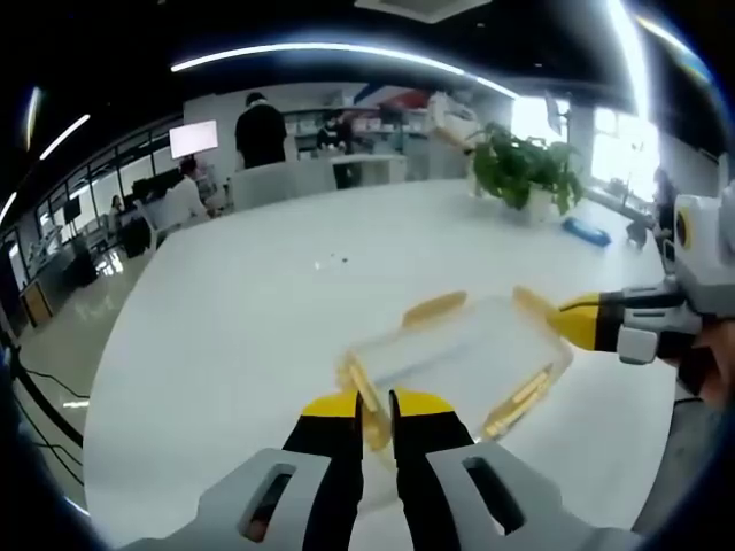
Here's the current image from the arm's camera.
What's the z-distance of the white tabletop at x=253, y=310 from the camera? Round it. 32 centimeters
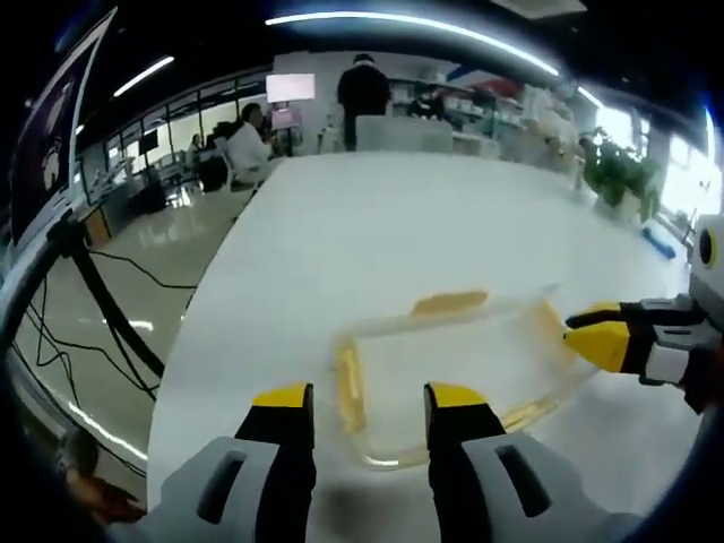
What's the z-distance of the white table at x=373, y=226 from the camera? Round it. 34 centimeters
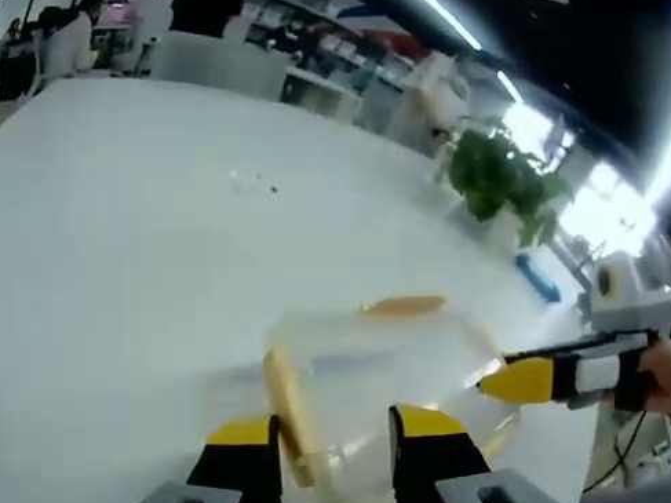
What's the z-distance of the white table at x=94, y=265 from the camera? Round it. 18 centimeters
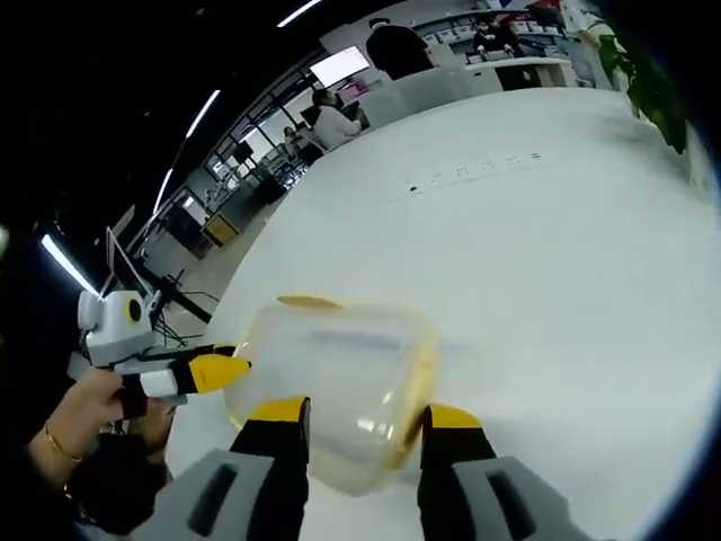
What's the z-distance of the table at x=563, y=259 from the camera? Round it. 14 centimeters
